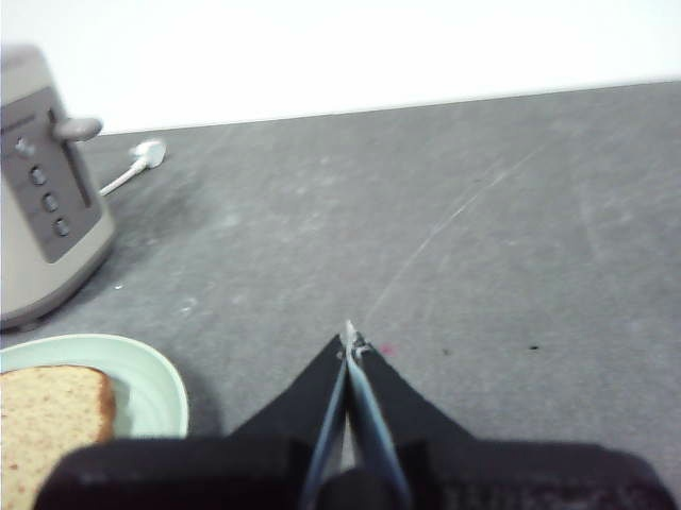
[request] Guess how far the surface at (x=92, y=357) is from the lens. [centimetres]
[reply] 30.5 centimetres
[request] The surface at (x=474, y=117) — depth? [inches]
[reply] 26.2 inches
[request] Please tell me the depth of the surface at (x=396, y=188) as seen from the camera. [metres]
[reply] 0.505 metres
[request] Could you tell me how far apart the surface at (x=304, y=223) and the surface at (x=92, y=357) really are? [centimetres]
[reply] 22.0 centimetres
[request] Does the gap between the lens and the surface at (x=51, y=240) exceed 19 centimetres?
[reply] Yes
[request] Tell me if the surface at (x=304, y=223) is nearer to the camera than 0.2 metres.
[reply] No
